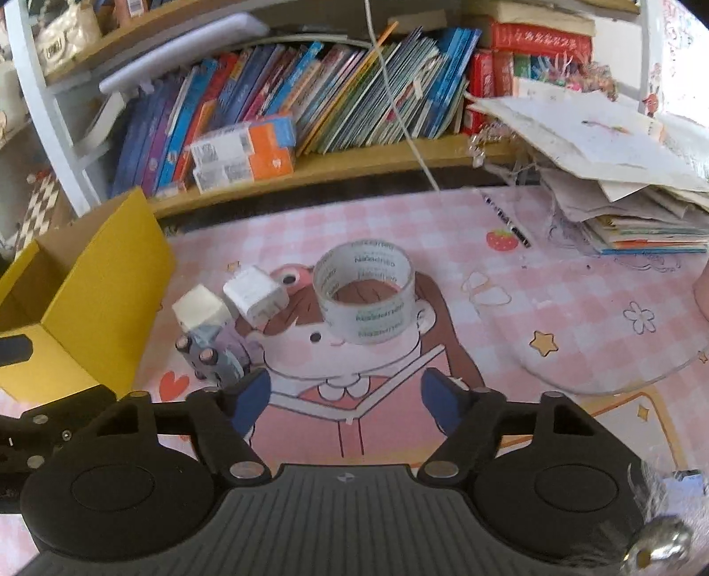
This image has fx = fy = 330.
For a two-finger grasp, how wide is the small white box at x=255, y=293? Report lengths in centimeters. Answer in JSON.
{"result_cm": 4.2}
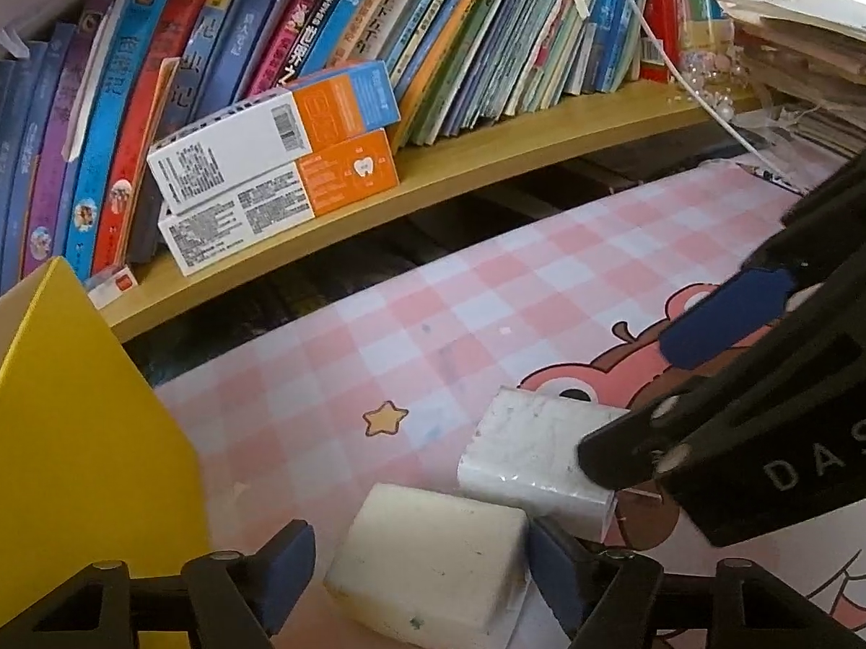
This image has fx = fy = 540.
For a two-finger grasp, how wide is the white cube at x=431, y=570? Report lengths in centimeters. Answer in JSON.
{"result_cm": 5.6}
